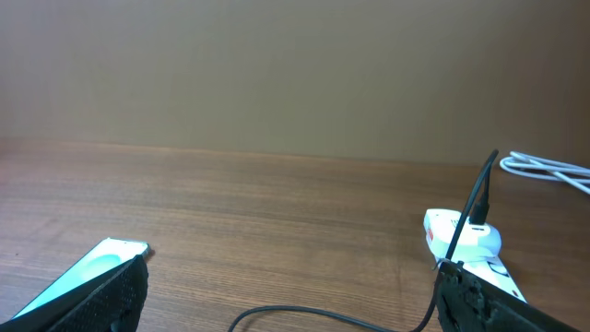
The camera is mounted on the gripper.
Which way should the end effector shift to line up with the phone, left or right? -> left
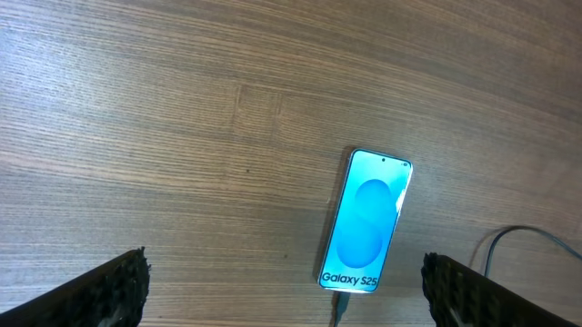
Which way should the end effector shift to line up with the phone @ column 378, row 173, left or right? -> right
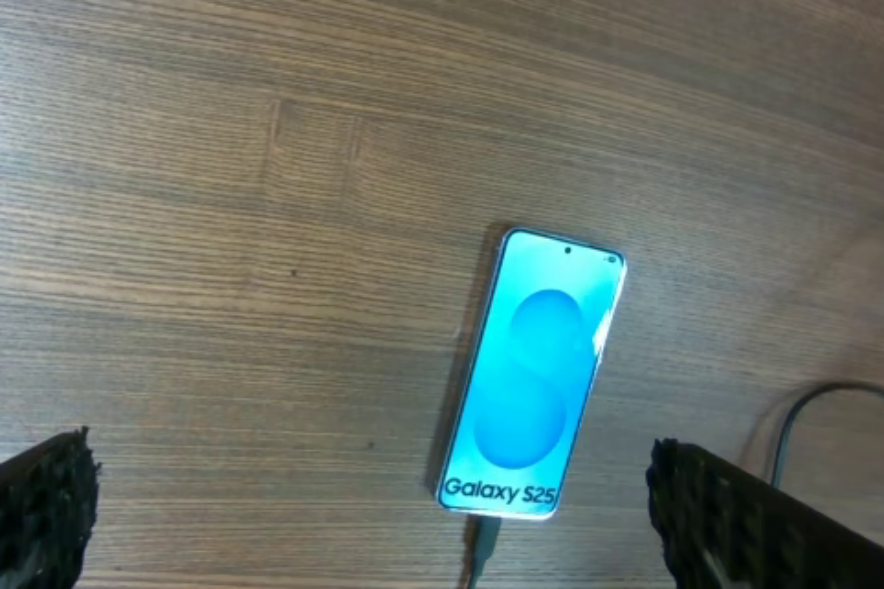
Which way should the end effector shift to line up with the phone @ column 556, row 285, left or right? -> right
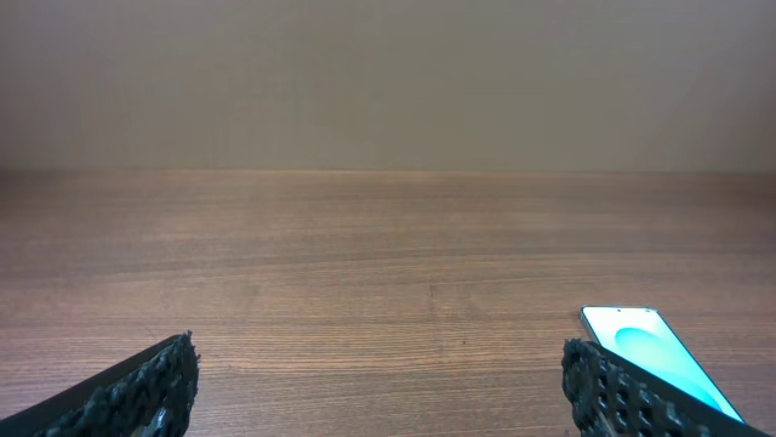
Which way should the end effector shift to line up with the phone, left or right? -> right
